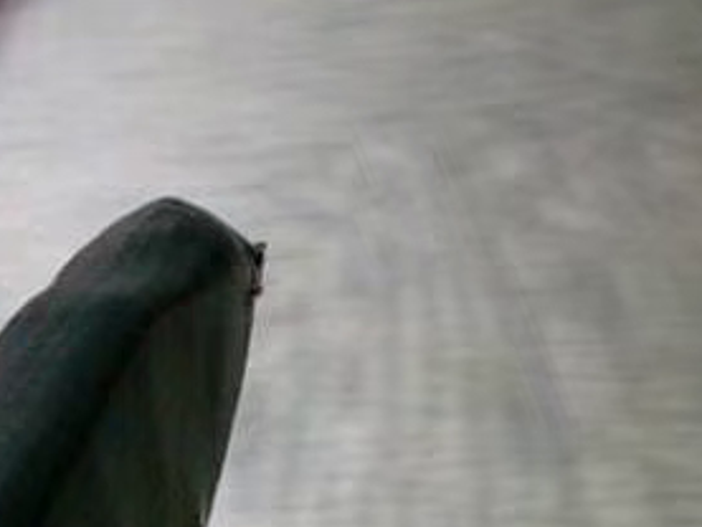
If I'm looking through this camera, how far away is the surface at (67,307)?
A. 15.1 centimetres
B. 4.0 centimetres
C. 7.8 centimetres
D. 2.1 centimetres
C
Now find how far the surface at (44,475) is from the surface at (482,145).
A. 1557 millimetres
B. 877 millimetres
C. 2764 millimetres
B
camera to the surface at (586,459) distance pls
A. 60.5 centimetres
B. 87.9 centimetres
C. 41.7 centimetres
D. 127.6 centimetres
A
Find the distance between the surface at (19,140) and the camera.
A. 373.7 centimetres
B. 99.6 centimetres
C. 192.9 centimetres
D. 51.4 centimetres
B
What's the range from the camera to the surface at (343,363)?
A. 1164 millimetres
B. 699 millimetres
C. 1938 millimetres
B
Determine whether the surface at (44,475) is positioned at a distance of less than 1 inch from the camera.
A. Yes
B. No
B
